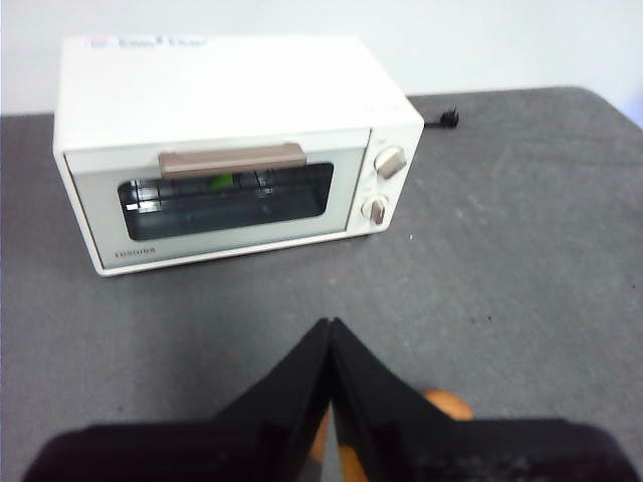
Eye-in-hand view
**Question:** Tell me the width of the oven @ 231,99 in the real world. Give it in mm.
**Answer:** Approximately 359 millimeters.

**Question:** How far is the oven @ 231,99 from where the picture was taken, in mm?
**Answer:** Approximately 466 millimeters.

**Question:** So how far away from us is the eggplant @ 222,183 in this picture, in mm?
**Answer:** Approximately 490 millimeters.

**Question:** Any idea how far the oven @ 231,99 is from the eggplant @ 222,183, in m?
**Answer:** Approximately 0.087 meters.

